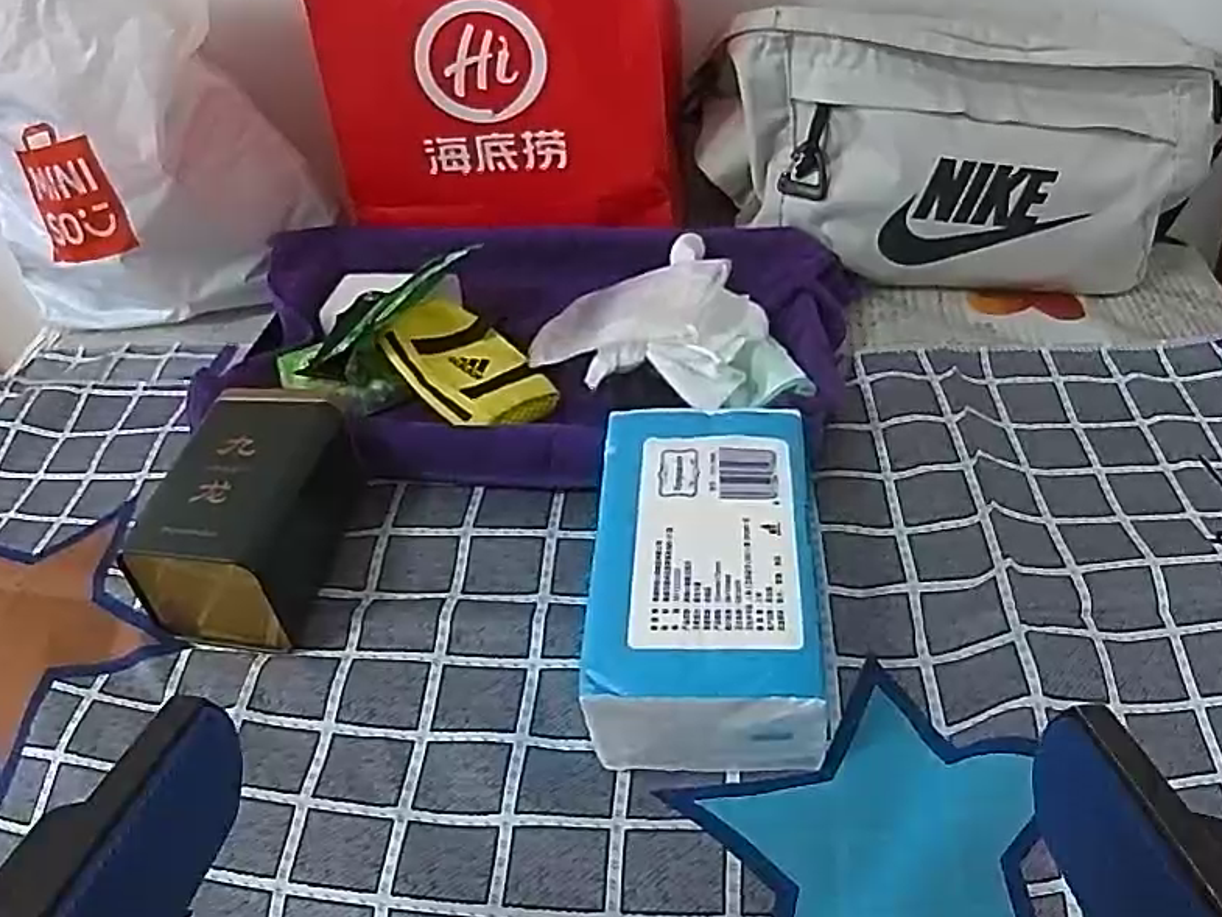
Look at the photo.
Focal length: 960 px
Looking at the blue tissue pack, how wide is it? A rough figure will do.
Around 90mm, I'd say.
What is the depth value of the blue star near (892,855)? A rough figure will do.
The camera is 323mm from the blue star near (892,855).
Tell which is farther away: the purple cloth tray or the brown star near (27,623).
The purple cloth tray is more distant.
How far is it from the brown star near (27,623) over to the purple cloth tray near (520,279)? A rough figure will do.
Roughly 378mm in a straight line.
